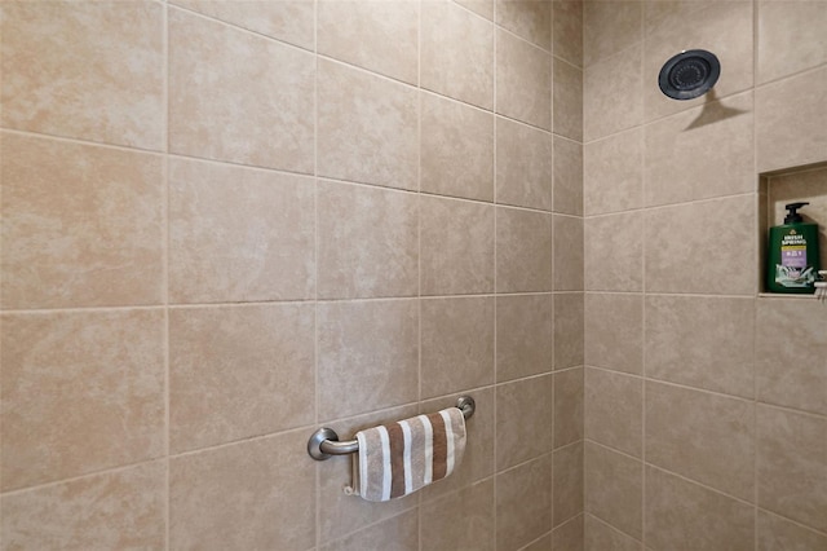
width of the beige ceramic tile at (239, 96) (inches)? Answer: 11.4
Need depth of the chrome towel bar at (350, 446) from the camera. I need it in inches. Answer: 38.3
Am I right that the soap dispenser bottle at (792, 254) is wider than 8 in? Reply YES or NO. Answer: NO
